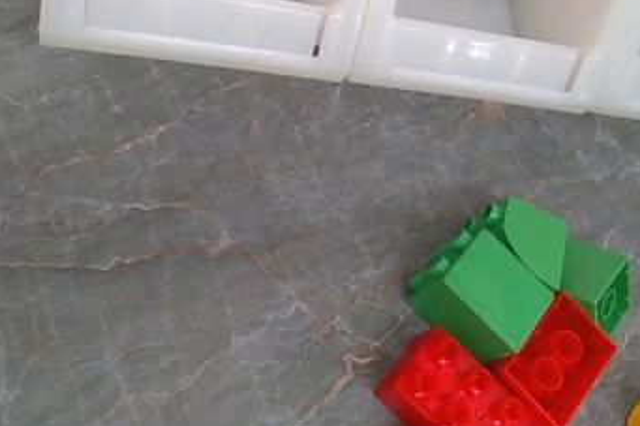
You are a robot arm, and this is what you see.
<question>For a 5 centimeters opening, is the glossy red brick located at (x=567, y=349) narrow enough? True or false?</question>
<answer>true</answer>
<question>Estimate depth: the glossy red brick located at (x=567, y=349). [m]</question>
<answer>0.291 meters</answer>
